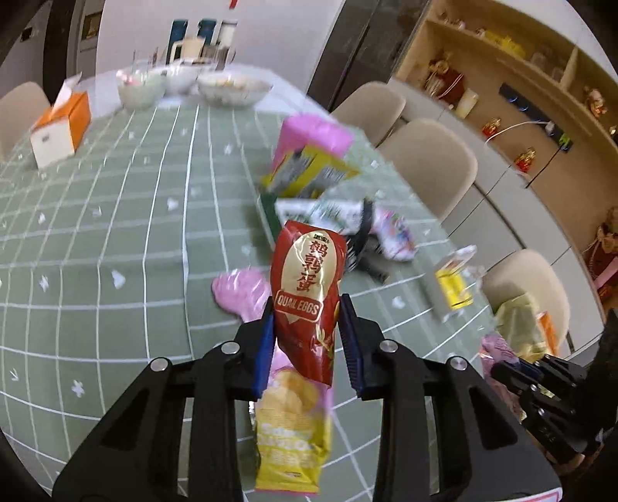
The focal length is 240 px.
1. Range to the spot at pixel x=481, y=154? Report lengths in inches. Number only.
29.4
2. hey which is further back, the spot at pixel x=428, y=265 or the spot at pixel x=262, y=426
spot at pixel x=428, y=265
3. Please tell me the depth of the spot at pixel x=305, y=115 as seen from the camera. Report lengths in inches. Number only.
10.7
